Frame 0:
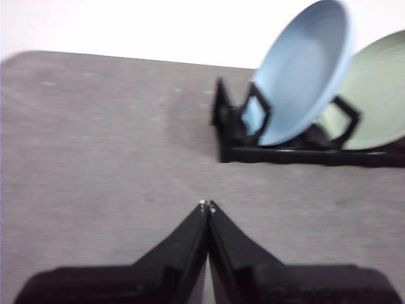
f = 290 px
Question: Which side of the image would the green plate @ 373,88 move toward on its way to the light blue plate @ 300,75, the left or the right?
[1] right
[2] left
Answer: [2] left

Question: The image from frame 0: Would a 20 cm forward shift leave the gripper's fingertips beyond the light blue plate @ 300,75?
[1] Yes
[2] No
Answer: [2] No

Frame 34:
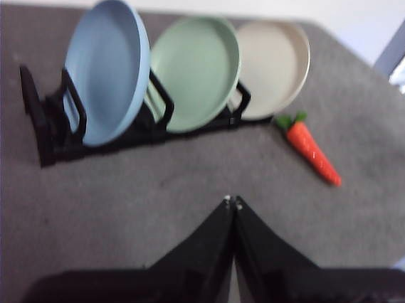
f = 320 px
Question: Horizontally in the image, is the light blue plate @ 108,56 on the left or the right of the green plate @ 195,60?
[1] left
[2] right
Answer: [1] left

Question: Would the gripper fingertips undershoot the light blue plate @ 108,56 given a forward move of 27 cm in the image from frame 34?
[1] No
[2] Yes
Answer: [2] Yes

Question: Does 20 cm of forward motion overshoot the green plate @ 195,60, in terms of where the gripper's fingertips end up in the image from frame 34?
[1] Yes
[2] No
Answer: [2] No

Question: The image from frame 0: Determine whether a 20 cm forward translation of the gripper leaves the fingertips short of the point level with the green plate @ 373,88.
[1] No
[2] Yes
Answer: [2] Yes

